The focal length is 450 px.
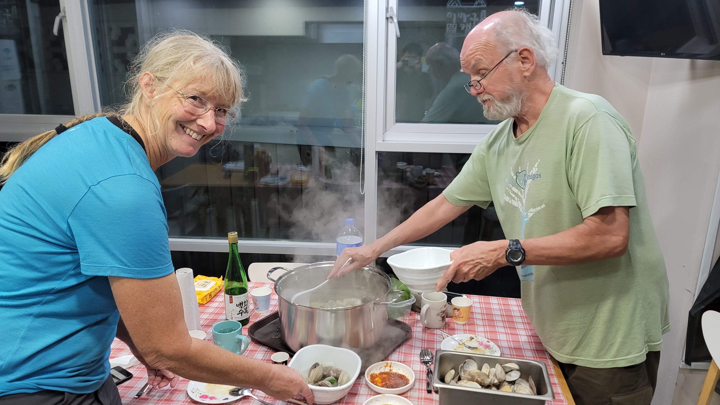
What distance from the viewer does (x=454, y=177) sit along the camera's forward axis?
2998 millimetres

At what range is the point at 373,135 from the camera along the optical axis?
281cm

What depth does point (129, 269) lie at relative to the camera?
0.87 meters

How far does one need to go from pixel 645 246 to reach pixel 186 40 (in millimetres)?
1389

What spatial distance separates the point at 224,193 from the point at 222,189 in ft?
0.11

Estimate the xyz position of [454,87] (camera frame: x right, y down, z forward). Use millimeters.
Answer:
(603, -733, 2889)

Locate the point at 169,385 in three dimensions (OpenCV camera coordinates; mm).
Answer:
(-537, 514, 1271)

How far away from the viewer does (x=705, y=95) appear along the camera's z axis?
5.68 ft

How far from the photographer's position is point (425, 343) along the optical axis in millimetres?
1494

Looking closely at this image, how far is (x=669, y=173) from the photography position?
1.94m

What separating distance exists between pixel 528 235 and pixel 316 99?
2.00 metres

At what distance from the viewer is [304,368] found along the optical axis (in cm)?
126

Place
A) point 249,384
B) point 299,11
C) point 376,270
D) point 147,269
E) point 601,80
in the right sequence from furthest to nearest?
point 299,11
point 601,80
point 376,270
point 249,384
point 147,269

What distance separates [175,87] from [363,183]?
1964 millimetres

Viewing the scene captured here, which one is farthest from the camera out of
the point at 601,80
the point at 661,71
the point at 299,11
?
the point at 299,11

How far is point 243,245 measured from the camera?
10.1ft

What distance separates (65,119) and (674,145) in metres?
3.54

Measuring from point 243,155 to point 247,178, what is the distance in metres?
0.18

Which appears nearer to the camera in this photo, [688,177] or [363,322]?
[363,322]

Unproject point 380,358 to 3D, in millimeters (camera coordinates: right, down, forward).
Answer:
(61, 469, 1356)

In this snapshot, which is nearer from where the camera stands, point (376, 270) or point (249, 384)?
point (249, 384)

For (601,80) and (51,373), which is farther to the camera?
(601,80)

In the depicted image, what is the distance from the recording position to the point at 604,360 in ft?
4.43
